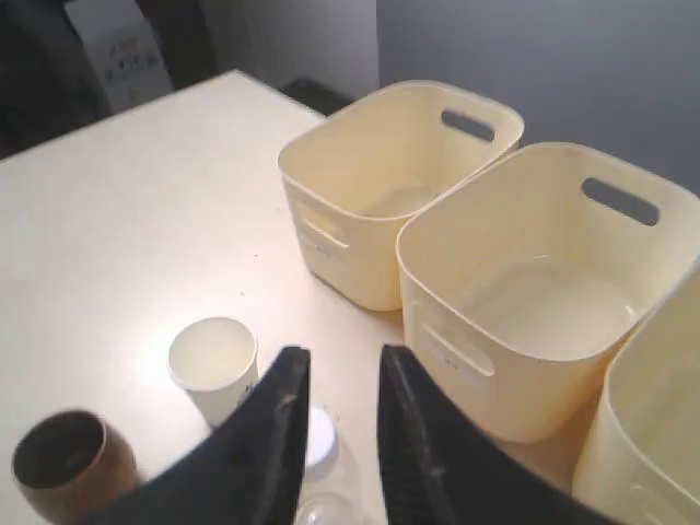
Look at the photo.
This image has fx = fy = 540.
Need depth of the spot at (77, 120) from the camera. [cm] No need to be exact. 184 centimetres.
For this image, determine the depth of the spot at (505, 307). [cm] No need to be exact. 56 centimetres.
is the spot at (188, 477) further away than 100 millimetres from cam No.
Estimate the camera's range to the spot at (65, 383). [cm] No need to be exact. 52 centimetres.
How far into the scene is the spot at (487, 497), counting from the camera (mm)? 65 millimetres.
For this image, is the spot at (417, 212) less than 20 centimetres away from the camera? No.
